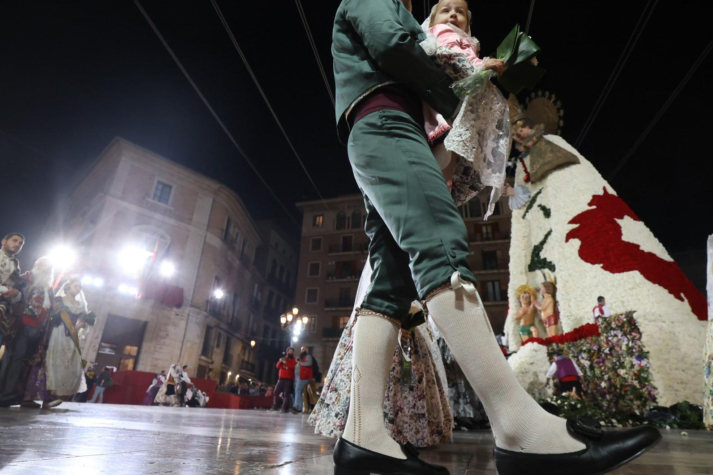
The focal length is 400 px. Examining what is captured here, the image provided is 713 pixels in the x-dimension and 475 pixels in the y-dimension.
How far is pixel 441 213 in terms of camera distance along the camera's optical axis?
1.31 metres

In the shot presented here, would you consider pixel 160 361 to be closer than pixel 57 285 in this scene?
No

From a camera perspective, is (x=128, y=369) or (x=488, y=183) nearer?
(x=488, y=183)

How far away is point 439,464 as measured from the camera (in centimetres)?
163

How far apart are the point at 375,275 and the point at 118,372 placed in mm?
17443

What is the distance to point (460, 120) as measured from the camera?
1572 millimetres

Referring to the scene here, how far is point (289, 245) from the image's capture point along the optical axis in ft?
148

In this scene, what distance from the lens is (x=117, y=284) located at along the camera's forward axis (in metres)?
22.4

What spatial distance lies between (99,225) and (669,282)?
2605 centimetres

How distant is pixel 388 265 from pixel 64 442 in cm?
139

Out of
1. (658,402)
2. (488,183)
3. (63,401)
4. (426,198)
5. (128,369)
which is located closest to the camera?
(426,198)

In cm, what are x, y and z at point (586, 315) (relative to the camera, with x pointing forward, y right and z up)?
(604, 333, -112)

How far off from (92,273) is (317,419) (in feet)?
78.2

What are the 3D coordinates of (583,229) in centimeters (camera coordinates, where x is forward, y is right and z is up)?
(632, 348, 14)

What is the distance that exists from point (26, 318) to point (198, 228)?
76.8 ft

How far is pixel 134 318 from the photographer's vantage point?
2264cm

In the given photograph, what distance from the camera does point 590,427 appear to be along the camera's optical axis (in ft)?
3.48

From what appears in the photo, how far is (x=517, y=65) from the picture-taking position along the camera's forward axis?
1680mm

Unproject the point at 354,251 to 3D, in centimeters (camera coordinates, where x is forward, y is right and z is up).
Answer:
(3303, -18, -106)

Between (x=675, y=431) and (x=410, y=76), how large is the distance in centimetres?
550

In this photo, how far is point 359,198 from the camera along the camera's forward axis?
3584cm

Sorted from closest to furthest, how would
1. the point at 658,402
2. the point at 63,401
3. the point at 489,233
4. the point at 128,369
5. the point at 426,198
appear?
the point at 426,198 < the point at 658,402 < the point at 63,401 < the point at 128,369 < the point at 489,233
